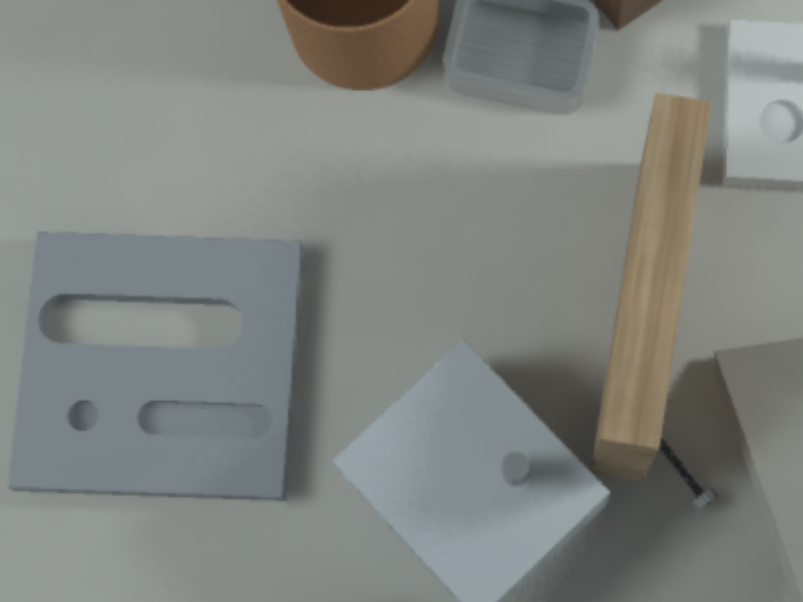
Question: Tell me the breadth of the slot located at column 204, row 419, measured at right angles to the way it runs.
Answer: approx. 0.018 meters

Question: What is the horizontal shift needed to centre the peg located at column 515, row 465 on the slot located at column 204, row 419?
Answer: approx. 0.168 meters

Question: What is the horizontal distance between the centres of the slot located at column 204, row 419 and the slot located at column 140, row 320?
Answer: approx. 0.064 meters

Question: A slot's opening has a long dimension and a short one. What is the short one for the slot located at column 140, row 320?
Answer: approx. 0.027 meters

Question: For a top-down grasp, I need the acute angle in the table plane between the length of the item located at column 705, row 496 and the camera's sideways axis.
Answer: approx. 54 deg

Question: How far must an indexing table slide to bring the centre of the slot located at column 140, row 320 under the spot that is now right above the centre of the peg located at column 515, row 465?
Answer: approx. 0.219 meters

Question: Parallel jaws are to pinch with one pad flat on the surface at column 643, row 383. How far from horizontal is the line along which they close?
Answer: approx. 90 deg

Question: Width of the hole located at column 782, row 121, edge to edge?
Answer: approx. 0.025 meters

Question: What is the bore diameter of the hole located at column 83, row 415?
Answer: approx. 0.016 meters

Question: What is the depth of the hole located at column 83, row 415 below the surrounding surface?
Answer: approx. 0.007 meters

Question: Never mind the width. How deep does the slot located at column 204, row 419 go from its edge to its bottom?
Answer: approx. 0.007 meters

